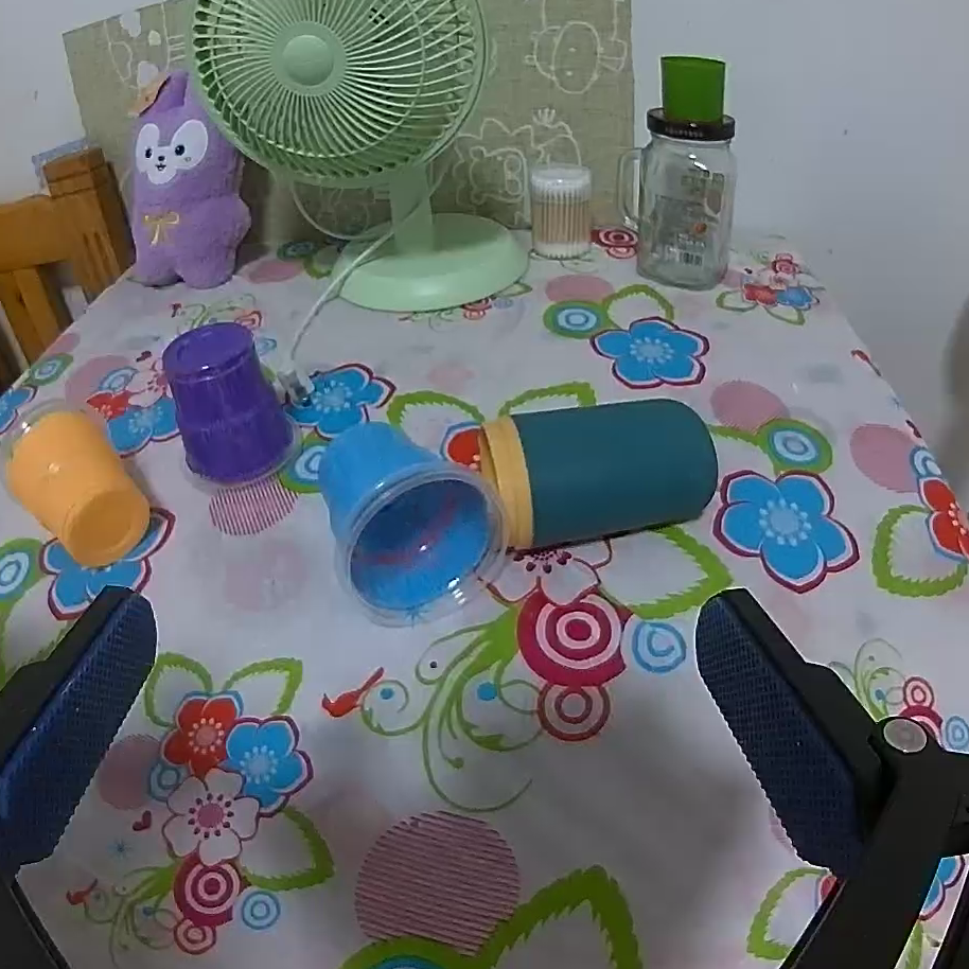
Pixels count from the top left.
Suppose a depth sensor's output is colored so far things are bright and near things are dark. Which of the green desk fan at <337, 38> or the purple plush toy at <191, 215> shows up brighter?
Answer:
the purple plush toy
Would pushing the blue cup at <415, 522> away from the orange cup at <60, 469> send it rightward in this image?
Answer:
yes
If you index the photo as a matrix with rows counted from the top, does the purple plush toy at <191, 215> sit in an earlier row than the purple cup at <238, 435>?
Answer:
yes
Cutting a taut straight cable from the camera to each object, which object, the green desk fan at <337, 38> or the purple plush toy at <191, 215>, gets the longer cable?
Answer:
the purple plush toy
If you counted objects on each side of the photo's vertical midline, which side's count, left or right, would include the purple plush toy at <191, 215>?
Answer:
left
If a curtain were drawn across the photo starting from the right edge, would the orange cup at <60, 469> be hidden before the centre is?
Answer:
no
